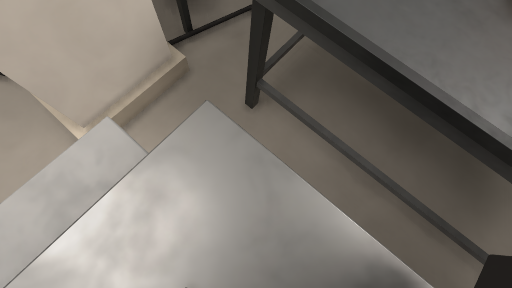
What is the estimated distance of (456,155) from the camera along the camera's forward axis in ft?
4.590

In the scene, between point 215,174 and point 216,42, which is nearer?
point 215,174

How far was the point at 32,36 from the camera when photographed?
755mm

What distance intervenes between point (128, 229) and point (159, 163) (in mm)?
46

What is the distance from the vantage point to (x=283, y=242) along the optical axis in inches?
6.47

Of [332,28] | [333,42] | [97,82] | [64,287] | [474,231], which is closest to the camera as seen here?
[64,287]

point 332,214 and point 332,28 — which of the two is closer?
point 332,214

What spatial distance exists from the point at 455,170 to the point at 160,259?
1.671m

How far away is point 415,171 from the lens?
1.349 metres

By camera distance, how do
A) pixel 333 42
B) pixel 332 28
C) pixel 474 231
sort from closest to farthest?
1. pixel 332 28
2. pixel 333 42
3. pixel 474 231

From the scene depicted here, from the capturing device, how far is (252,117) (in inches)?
54.27

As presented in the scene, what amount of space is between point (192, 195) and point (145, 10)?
109.0 cm

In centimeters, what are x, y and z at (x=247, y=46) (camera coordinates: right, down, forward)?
(-5.2, -59.4, 153.0)

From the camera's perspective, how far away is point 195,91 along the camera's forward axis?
4.604ft

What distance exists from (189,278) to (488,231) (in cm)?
169.6

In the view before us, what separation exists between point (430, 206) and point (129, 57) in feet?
5.331

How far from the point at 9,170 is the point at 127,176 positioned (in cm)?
149.2

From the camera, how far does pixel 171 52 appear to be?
1.333m

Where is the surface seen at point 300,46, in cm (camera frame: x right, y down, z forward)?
(27.7, -60.6, 156.1)

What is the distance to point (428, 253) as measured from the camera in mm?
1216

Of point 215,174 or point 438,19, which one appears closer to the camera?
point 215,174

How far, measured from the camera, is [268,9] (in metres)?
0.722

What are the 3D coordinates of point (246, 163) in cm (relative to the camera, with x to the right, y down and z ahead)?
(-0.7, 1.4, 18.0)
